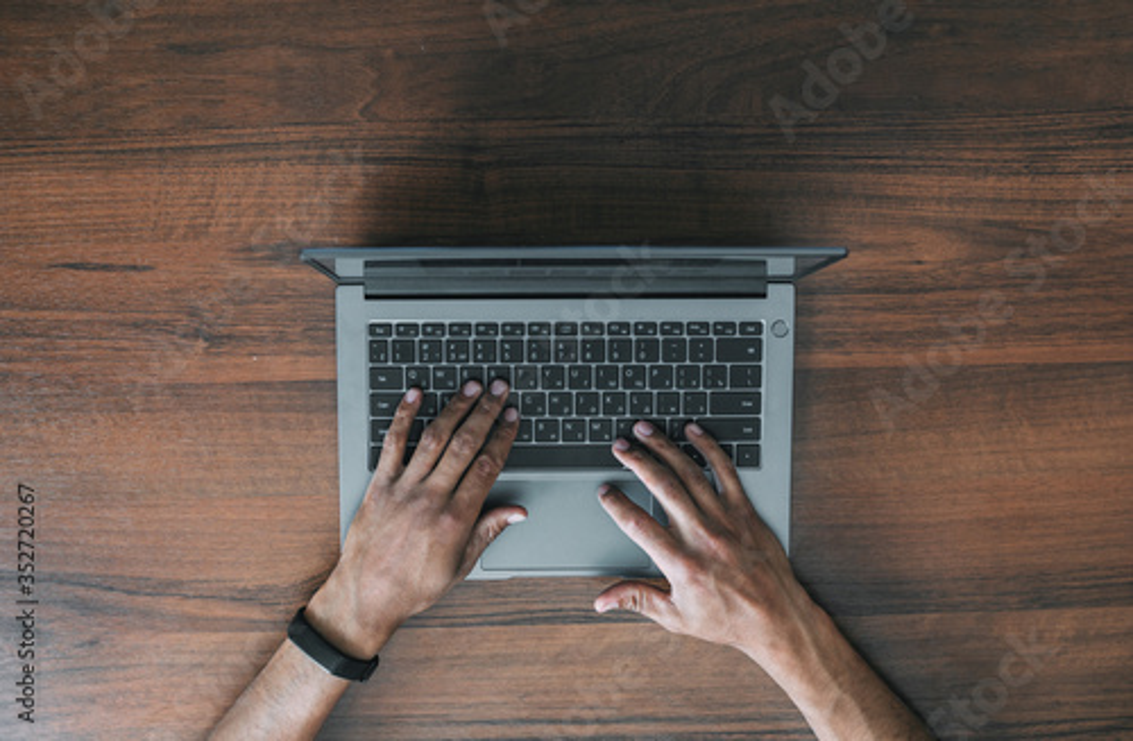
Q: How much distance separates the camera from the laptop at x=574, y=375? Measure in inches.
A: 25 in
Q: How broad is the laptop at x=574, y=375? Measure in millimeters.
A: 309 mm
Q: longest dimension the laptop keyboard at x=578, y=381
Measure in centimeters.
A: 27 cm
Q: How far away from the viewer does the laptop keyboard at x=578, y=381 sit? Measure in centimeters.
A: 64 cm
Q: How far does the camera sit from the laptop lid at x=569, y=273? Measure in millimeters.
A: 634 mm
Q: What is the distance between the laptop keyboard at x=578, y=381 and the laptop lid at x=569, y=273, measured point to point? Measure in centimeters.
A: 7 cm
